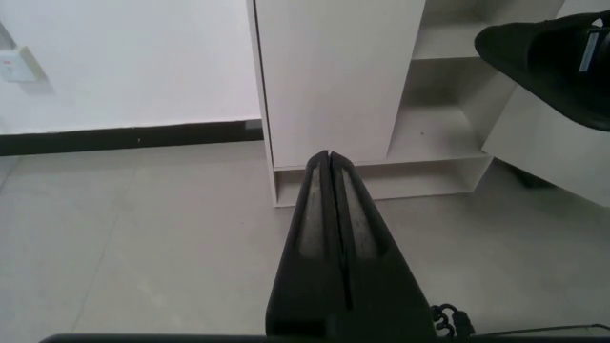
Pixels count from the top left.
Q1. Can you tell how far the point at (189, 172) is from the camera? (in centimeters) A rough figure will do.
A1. 79 centimeters.

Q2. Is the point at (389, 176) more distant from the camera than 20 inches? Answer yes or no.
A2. Yes.

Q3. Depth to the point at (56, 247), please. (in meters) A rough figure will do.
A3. 0.65 meters.

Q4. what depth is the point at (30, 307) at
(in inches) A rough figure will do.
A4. 22 inches.

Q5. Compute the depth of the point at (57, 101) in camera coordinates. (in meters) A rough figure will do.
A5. 0.74 meters.

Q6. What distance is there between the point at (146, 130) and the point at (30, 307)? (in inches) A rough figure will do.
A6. 17 inches.

